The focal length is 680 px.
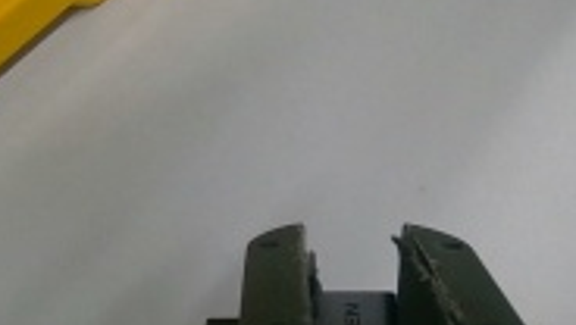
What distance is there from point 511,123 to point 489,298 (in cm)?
13.8

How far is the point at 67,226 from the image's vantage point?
17.7cm

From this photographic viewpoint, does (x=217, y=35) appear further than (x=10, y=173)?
Yes

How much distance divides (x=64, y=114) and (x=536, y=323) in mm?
143

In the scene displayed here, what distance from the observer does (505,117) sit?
0.698 ft

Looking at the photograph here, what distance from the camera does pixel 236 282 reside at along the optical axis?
175 millimetres

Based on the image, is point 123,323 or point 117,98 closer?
point 123,323

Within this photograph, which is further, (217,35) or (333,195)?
(217,35)

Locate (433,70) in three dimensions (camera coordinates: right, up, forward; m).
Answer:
(0.046, 0.029, 0.219)

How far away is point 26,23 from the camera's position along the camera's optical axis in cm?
18.7

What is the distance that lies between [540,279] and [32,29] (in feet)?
0.51

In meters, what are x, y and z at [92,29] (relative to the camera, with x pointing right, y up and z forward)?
(-0.059, 0.039, 0.210)

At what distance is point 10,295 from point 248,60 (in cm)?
9.7

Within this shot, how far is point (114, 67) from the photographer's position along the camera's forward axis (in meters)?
0.20

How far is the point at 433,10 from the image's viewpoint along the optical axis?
23.2 centimetres

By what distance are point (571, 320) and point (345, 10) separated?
0.12 metres

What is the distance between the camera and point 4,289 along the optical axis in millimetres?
167

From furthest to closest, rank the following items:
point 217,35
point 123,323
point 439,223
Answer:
point 217,35
point 439,223
point 123,323

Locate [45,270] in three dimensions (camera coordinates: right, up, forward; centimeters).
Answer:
(-6.1, -2.8, 17.0)

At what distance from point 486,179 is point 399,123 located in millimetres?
31

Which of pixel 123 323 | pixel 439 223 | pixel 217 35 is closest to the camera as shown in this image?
pixel 123 323

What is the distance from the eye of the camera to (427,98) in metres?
0.21

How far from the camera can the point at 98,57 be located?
20.6cm
